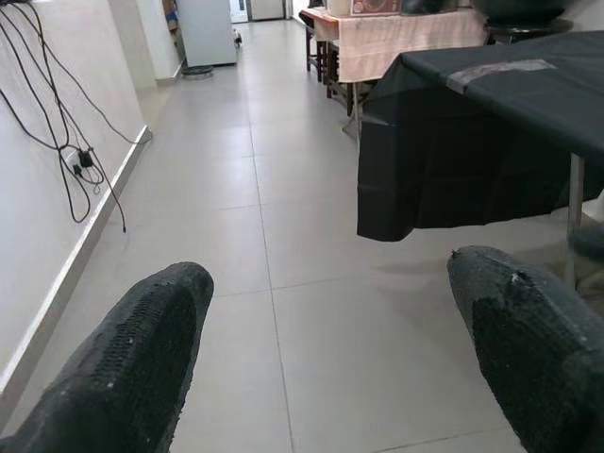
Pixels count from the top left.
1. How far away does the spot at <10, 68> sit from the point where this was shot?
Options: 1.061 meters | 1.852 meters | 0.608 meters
1.061 meters
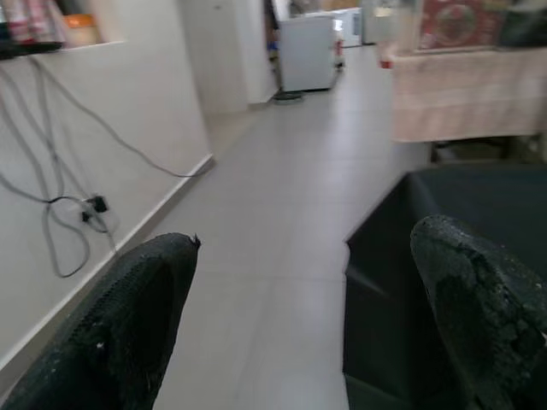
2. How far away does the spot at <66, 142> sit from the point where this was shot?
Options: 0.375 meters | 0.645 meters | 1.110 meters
1.110 meters
